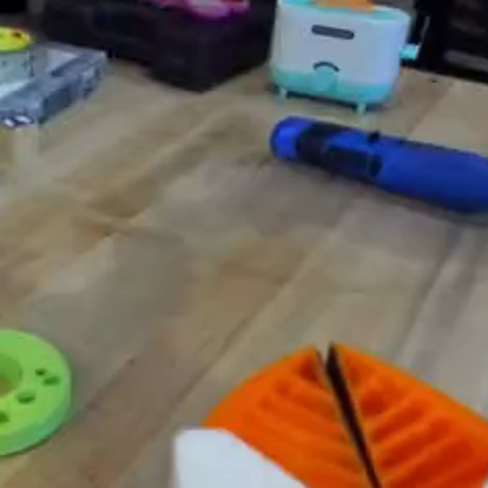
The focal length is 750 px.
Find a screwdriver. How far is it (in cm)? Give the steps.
Location: (455, 178)
Endpoints: (399, 193), (412, 141)
Size in pixels = sqrt((412 - 399)^2 + (193 - 141)^2) = 54 px
True size: about 4.3 cm
Depth = focal length * true size / size in pixels = 750 * 4.3 / 54 = 59.7 cm
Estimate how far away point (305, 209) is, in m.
0.61
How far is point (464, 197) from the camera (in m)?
0.60
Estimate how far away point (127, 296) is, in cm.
50.4
